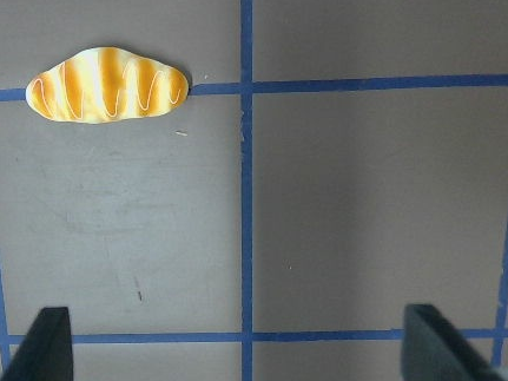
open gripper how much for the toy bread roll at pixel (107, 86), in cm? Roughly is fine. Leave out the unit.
6

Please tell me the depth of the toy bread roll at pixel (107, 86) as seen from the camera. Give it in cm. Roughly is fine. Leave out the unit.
45

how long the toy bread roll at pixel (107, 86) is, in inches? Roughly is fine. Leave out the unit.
5

